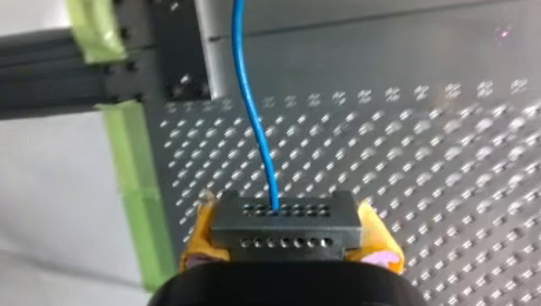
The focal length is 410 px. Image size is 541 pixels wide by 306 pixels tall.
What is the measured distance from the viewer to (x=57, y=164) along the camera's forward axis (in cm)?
47.5

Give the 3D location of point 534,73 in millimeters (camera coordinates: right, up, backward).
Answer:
(167, 50, -262)

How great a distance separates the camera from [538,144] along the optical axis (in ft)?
0.889

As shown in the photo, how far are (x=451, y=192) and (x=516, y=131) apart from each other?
0.060 metres

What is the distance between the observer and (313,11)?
30.8 centimetres

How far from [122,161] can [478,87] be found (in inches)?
13.10

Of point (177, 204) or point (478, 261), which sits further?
point (177, 204)

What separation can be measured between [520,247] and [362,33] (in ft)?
0.624

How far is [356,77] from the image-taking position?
1.010ft

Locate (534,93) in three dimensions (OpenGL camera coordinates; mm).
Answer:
(169, 38, -264)

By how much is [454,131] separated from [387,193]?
6.8 cm

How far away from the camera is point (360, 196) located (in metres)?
0.332

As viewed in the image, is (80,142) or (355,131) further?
(80,142)

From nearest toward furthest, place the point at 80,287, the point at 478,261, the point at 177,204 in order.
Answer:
the point at 478,261 → the point at 177,204 → the point at 80,287

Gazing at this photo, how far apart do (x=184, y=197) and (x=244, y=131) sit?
101 millimetres

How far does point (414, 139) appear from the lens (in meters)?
0.303

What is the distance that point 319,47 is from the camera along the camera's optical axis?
1.028ft

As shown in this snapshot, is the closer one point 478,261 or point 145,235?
point 478,261

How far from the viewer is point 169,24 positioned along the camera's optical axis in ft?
1.172

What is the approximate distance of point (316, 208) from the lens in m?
0.117

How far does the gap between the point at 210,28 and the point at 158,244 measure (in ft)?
0.764

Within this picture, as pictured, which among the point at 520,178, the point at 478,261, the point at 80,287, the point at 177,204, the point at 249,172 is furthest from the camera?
the point at 80,287

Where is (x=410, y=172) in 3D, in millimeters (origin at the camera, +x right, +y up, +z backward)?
(105, -15, -311)
